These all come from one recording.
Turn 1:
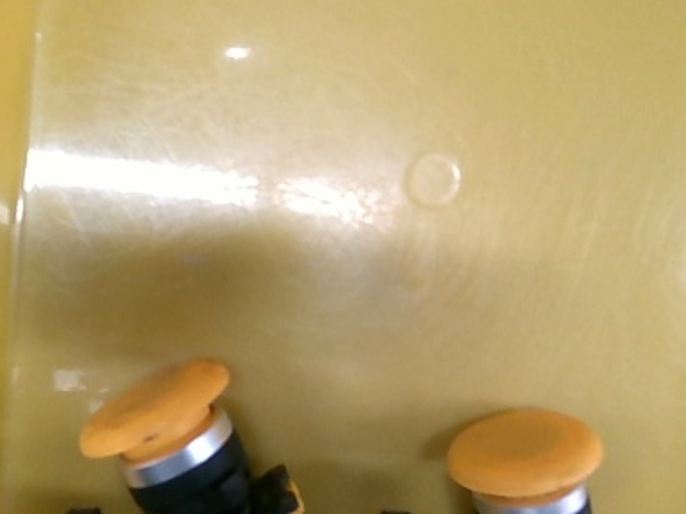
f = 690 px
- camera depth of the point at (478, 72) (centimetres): 19.4
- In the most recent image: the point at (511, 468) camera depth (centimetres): 17.5
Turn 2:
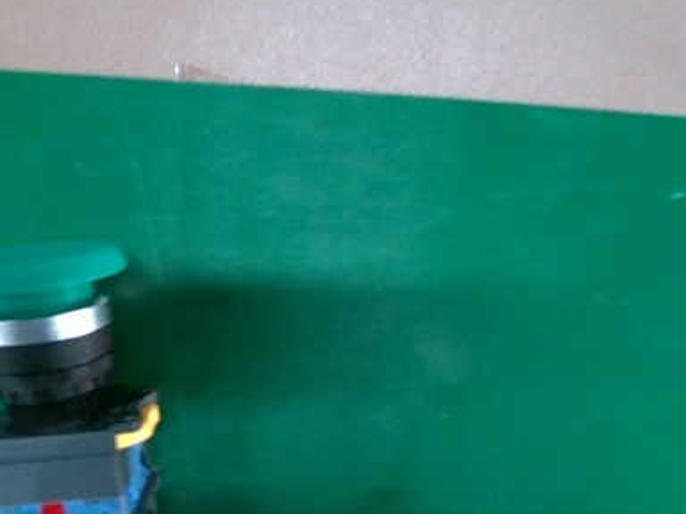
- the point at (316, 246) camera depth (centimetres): 16.3
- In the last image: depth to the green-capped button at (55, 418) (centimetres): 14.0
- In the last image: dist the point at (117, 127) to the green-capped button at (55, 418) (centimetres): 6.7
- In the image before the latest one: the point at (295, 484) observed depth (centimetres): 19.0
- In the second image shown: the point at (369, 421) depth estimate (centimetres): 16.8
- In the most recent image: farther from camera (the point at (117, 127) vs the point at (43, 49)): point at (43, 49)
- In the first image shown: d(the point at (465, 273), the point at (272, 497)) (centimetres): 8.0
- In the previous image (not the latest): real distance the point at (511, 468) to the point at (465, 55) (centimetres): 11.0
